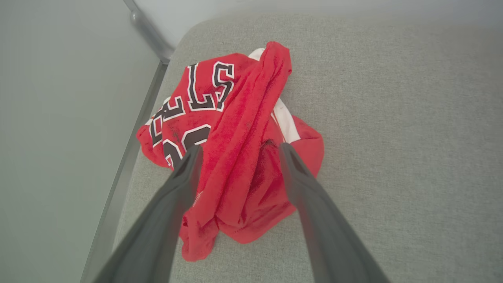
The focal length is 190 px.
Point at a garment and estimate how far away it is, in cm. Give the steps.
Pixel: (224, 113)
Endpoints: (200, 62), (265, 232)
Size in pixels = sqrt((265 - 200)**2 + (232 - 62)**2) = 182 px
True size ~ 19.2 cm
Distance from the camera = focal length * true size / size in pixels = 190 * 19.2 / 182 = 20.0 cm
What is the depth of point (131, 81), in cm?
54.5
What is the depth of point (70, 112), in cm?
39.2
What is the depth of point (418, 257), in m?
0.182
